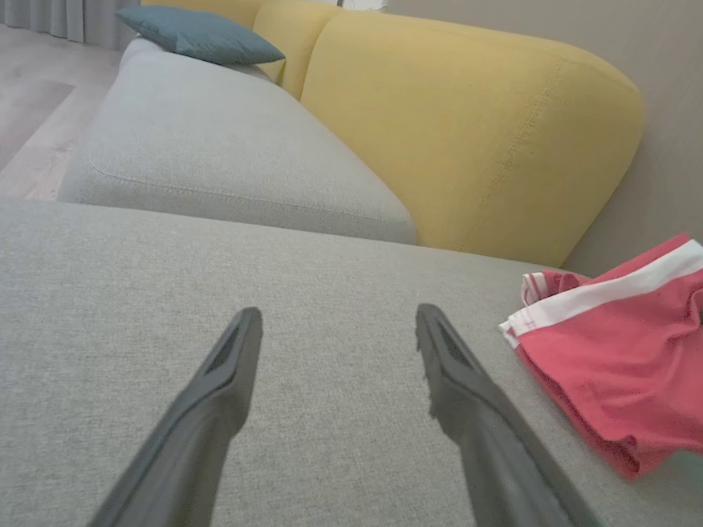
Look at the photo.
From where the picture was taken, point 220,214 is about 54.9 cm away.
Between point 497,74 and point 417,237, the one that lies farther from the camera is point 417,237.
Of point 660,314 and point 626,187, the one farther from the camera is point 626,187.
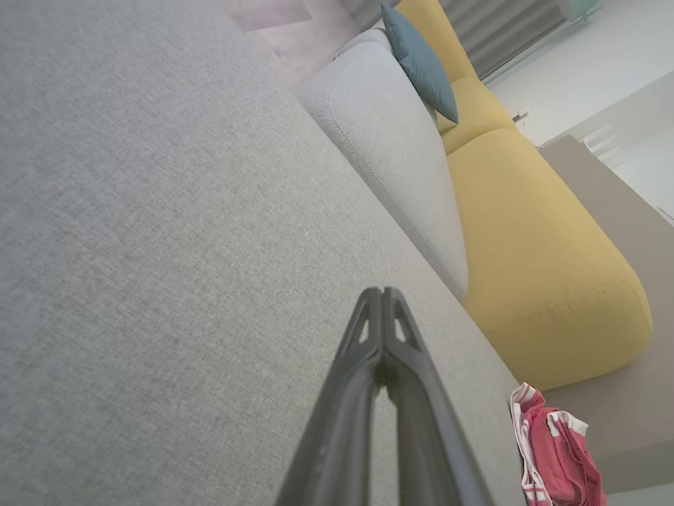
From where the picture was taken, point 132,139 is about 19.5 cm away.
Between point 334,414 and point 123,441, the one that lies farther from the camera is point 123,441.
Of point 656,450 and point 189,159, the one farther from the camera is point 656,450.
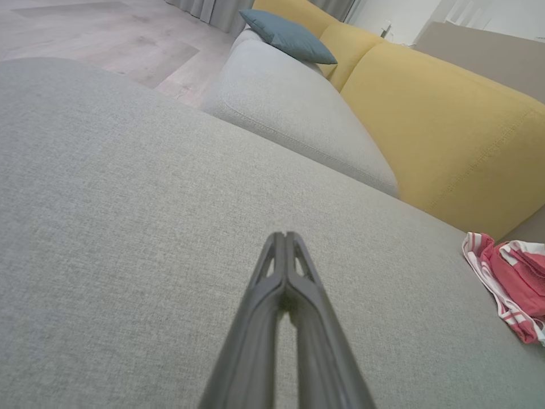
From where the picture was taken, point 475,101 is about 70.0 cm away.
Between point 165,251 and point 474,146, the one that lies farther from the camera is point 474,146.
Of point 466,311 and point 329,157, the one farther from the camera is point 329,157.
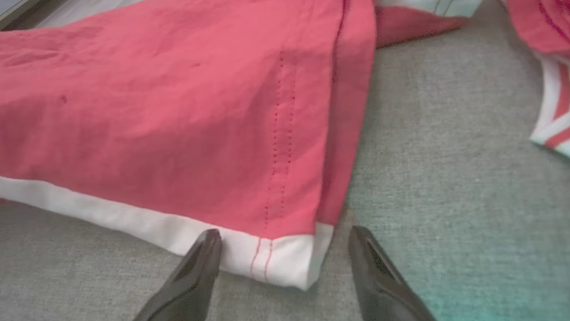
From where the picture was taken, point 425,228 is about 9.3 cm away.
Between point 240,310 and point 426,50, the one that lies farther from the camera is point 426,50.
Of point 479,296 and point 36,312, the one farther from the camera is point 36,312.
